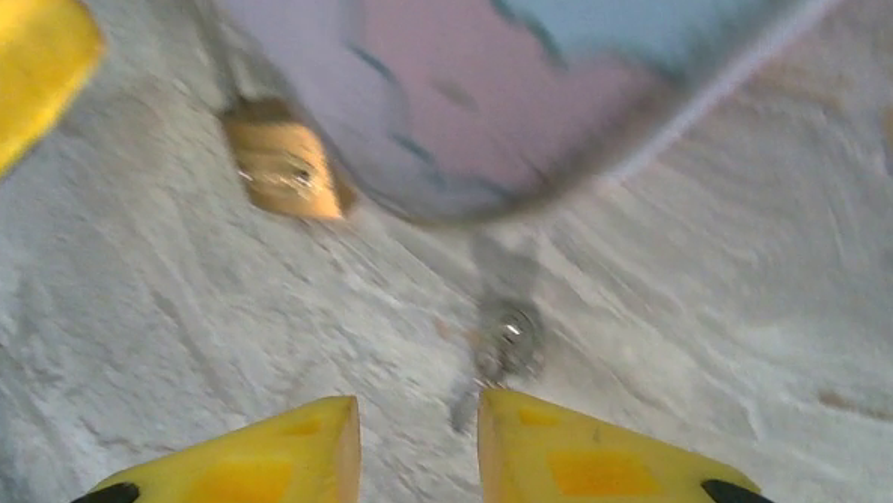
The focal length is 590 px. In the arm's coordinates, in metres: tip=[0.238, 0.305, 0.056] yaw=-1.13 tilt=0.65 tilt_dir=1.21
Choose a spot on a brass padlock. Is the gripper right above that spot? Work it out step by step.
Brass padlock: at (288, 175)
Where the gripper would land: (505, 361)
Gap right in the picture ≈ -0.047 m
Gap up in the picture ≈ 0.042 m
Picture right, in the arm's axes = (cos(yaw), sin(yaw)) = (cos(-1.13), sin(-1.13)) = (0.427, -0.904)
Picture up, in the arm's axes = (-sin(yaw), cos(yaw)) = (0.904, 0.427)
Move = gap right * picture right + gap up * picture up = -0.047 * (0.427, -0.904) + 0.042 * (0.904, 0.427) = (0.018, 0.060) m
Target = tip + move = (0.238, 0.305) + (0.018, 0.060) = (0.256, 0.365) m
Distance to move = sqrt(0.018^2 + 0.060^2) = 0.063 m
Lined up (within 0.02 m)? 0.063 >= 0.02, so no
